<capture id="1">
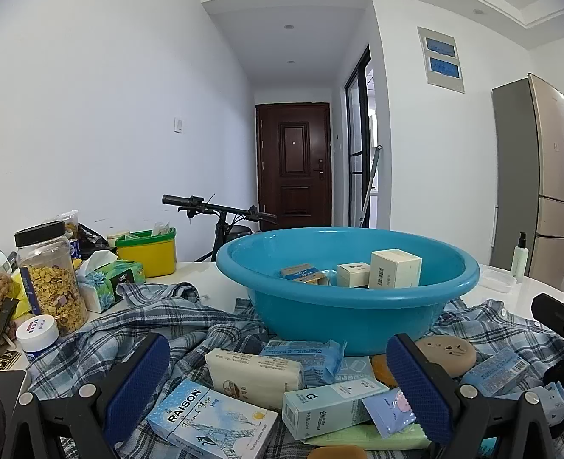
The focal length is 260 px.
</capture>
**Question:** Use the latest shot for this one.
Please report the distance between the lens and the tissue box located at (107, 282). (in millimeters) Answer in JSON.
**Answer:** {"estimate_mm": 363}

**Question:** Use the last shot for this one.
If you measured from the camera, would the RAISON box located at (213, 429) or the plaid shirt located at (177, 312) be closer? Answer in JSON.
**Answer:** {"estimate": "RAISON box"}

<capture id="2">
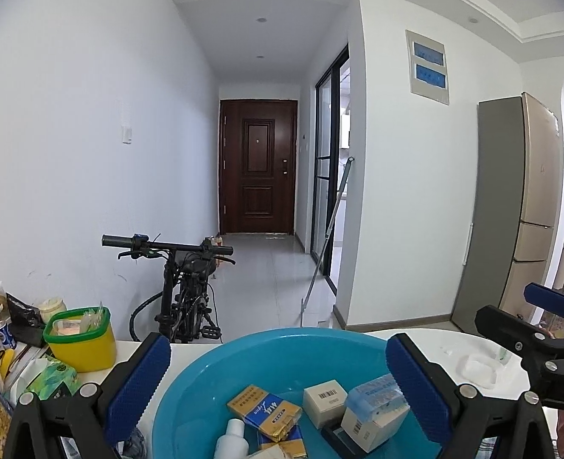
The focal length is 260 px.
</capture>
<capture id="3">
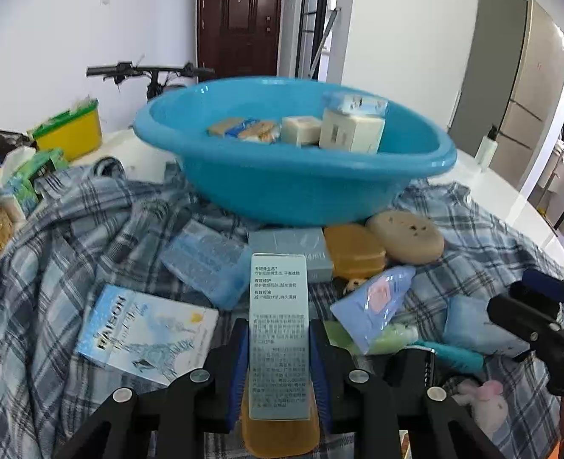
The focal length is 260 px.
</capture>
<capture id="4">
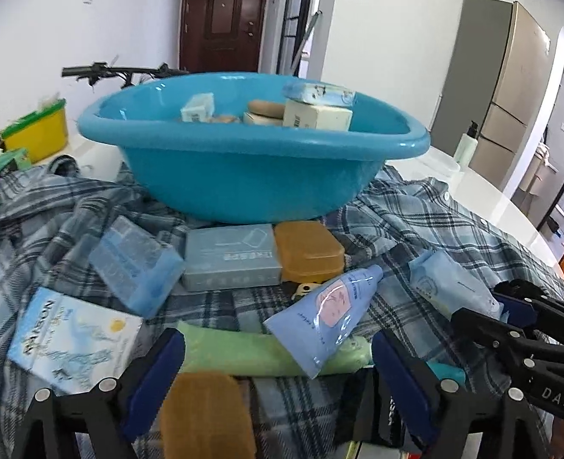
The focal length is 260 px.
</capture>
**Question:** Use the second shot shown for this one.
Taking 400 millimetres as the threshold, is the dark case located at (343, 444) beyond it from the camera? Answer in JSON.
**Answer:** {"estimate": false}

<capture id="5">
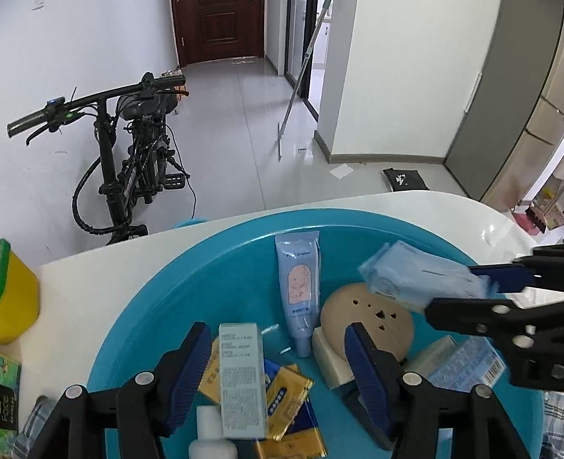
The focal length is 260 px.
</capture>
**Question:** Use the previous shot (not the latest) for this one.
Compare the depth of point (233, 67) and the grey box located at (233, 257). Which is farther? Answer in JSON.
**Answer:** {"estimate": "point (233, 67)"}

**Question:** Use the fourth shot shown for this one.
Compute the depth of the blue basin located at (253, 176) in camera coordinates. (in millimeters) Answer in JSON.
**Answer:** {"estimate_mm": 156}

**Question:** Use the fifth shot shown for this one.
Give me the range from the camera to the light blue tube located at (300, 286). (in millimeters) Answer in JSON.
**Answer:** {"estimate_mm": 203}

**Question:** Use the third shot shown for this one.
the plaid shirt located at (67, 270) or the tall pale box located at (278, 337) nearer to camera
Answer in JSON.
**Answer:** {"estimate": "tall pale box"}

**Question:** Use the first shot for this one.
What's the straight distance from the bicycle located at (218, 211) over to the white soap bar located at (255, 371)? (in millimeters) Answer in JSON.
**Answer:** {"estimate_mm": 855}

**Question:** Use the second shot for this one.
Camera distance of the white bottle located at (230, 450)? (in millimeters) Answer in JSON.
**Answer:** {"estimate_mm": 204}

